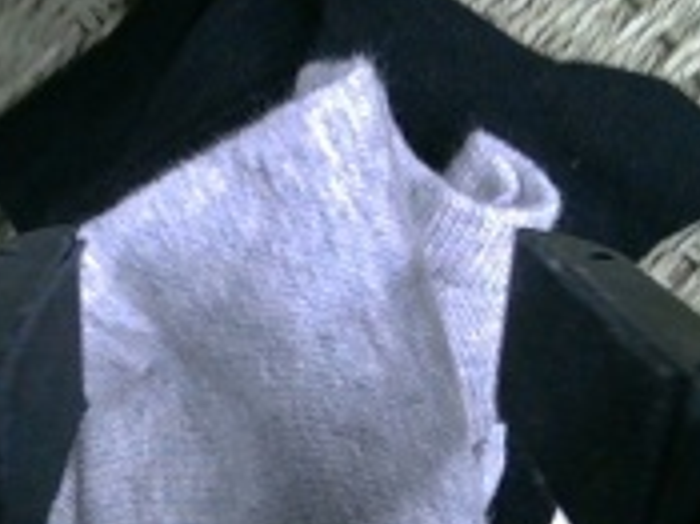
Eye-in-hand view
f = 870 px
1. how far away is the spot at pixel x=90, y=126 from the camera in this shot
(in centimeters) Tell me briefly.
Its depth is about 15.3 centimetres.
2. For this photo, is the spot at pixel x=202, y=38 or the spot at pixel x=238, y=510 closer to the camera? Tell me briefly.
Closer: the spot at pixel x=238, y=510
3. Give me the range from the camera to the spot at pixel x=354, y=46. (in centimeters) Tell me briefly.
That's 14.6 centimetres.
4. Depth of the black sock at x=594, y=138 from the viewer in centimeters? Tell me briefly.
About 16.1 centimetres.
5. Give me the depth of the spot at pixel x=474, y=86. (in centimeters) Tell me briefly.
Close to 15.5 centimetres.
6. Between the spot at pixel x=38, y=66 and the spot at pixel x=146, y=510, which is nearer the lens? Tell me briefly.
That would be the spot at pixel x=146, y=510.
